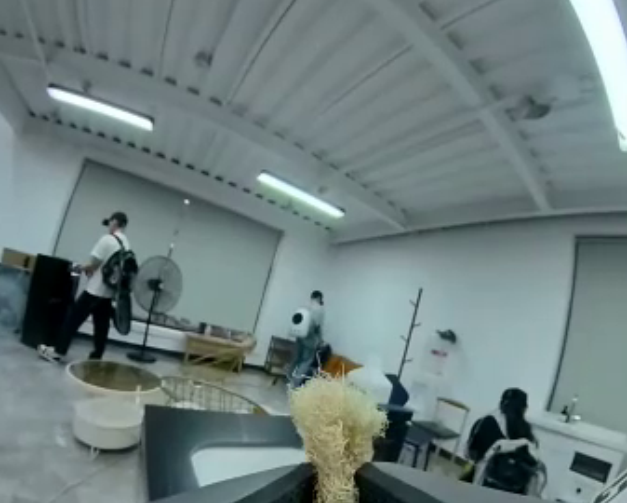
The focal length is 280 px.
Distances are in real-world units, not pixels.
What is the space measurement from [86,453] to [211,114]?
3.07 metres

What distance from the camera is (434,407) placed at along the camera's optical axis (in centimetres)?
240.6

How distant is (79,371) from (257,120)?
2.77 meters

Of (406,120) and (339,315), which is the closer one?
(406,120)

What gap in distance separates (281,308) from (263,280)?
602 mm

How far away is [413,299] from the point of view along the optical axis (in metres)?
3.56

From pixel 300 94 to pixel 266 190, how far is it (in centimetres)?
238.3

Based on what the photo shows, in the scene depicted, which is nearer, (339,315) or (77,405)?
(77,405)

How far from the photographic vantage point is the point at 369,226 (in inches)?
185.79

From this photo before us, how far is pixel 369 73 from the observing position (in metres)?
2.09

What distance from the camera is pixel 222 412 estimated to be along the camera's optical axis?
26.03 inches

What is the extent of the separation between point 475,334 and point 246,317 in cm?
365.8

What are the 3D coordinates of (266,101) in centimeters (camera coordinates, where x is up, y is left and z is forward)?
(145.1, 44.5, 268.9)

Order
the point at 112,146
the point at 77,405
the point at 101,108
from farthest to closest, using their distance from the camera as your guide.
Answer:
the point at 112,146 → the point at 101,108 → the point at 77,405

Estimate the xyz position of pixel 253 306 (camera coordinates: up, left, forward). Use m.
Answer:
(-0.946, 1.065, 4.899)

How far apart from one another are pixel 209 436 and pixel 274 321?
14.726 ft

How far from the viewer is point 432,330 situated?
3102 millimetres

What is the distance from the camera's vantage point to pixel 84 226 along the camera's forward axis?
3.77 m

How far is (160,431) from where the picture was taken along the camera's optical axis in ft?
1.55

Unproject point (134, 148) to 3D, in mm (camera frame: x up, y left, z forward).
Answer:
(1716, 2738, 4099)

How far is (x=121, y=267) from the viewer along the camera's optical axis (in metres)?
2.54

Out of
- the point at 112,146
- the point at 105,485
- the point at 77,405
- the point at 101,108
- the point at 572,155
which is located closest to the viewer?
the point at 105,485

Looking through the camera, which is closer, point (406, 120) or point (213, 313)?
point (406, 120)
